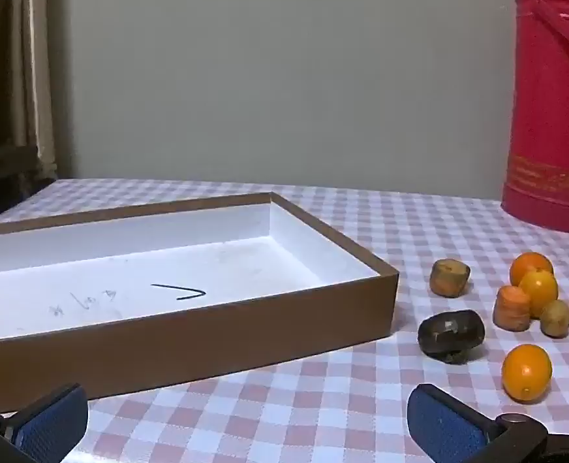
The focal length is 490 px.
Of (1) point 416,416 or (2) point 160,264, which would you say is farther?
(2) point 160,264

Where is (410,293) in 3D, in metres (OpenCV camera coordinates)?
(0.100, 0.048, 0.378)

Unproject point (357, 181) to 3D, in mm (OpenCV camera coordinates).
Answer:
(108, -74, 719)

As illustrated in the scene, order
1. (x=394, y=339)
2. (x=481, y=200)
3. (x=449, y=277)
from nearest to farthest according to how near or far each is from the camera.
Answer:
(x=394, y=339) < (x=449, y=277) < (x=481, y=200)

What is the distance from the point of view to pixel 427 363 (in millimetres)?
284

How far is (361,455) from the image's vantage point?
0.209 meters

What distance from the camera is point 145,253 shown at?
43.5cm

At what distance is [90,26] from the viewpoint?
2.327ft

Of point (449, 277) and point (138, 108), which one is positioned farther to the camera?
point (138, 108)

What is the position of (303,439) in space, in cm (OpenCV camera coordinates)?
(1.0, 9.9, 22.0)

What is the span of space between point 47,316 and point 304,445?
212mm

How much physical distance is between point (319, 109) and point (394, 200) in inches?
6.98

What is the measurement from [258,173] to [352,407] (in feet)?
1.745

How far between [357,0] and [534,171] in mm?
336

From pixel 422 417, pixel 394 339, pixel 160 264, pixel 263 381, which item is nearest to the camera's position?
pixel 422 417

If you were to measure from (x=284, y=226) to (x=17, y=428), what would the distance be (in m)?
0.371

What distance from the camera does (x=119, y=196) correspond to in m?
0.636

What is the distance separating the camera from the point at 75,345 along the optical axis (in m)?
0.227

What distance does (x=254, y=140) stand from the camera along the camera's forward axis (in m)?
0.726

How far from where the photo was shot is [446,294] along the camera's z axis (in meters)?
0.371

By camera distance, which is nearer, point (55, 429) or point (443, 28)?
point (55, 429)

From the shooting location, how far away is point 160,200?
622 mm

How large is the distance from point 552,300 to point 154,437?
0.290 meters
